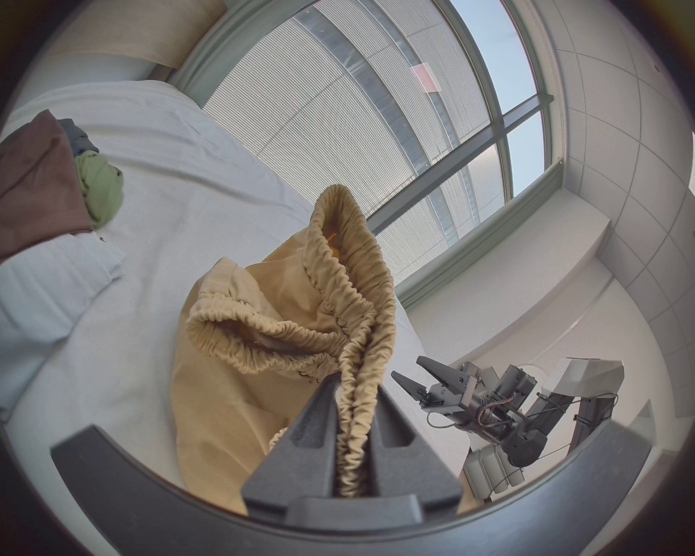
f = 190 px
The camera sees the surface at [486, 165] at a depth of 1264 millimetres.
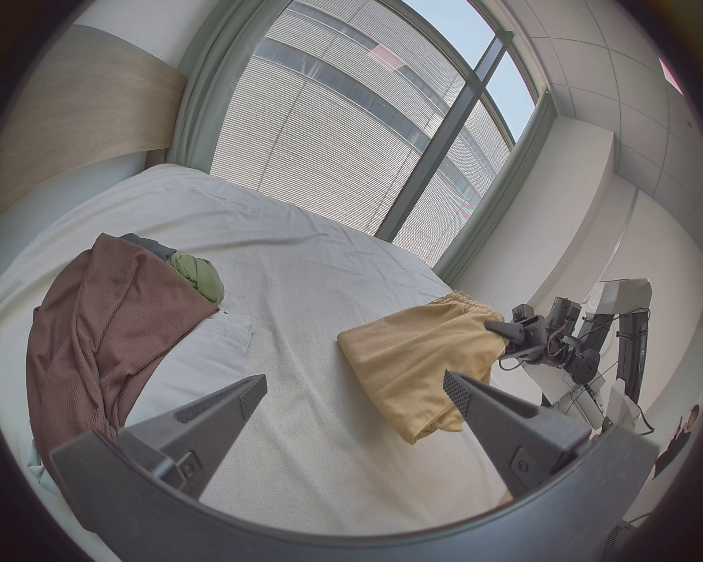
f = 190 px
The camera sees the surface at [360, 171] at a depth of 1229 millimetres.
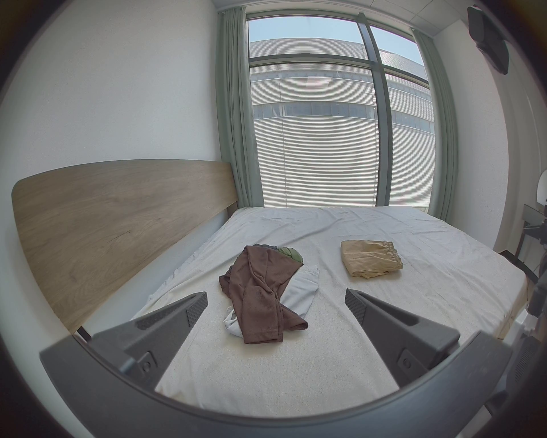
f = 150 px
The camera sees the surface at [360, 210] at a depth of 1259 millimetres.
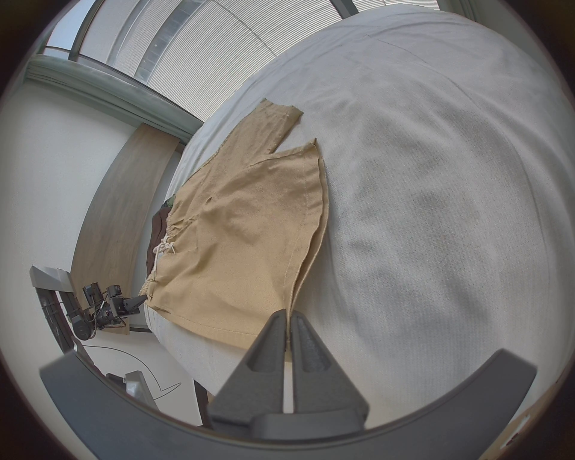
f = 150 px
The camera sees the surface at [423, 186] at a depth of 100 millimetres.
